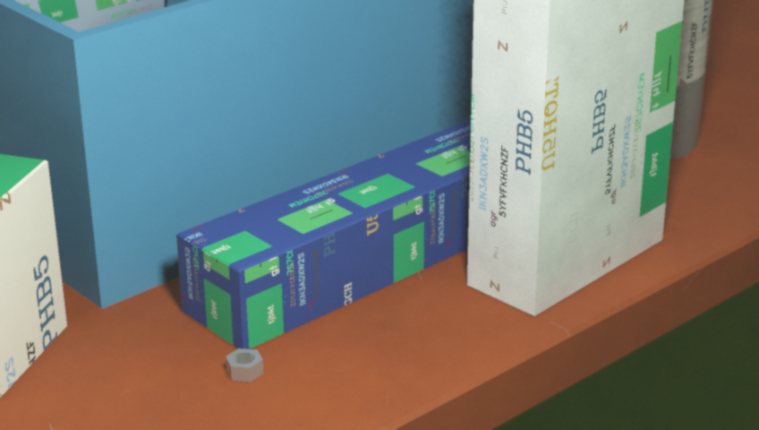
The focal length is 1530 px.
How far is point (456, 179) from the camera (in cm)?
66.5
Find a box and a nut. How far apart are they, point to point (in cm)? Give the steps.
Box: at (328, 240), depth ≈ 62.3 cm
Nut: at (244, 365), depth ≈ 59.3 cm
Gap in the image plane ≈ 5.7 cm
Depth gap = 62.3 - 59.3 = 3.0 cm
Total distance = √(gap in the image plane² + depth gap²) = √(5.7² + 3.0²) = 6.4 cm
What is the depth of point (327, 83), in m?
0.687
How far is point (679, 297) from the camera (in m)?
0.672
